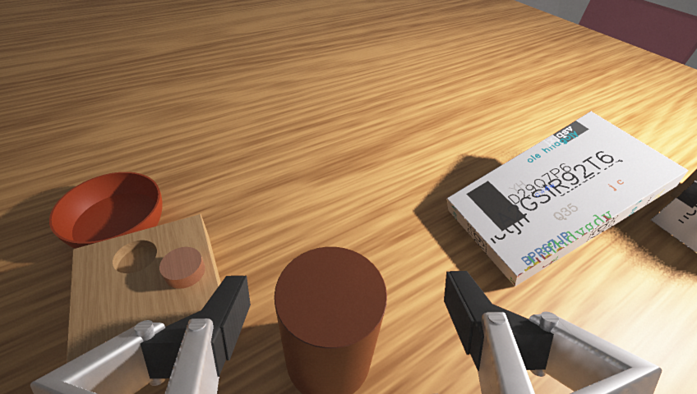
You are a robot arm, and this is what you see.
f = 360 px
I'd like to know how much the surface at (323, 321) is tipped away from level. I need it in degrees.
Roughly 0°.
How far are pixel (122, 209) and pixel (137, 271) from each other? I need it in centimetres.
Roughly 8.2 centimeters.
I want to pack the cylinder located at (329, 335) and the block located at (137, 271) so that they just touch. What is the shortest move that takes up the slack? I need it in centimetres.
Roughly 3.8 centimeters.
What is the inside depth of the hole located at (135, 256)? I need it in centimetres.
Roughly 0.8 centimeters.
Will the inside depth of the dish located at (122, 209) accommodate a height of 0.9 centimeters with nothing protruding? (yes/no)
Yes.
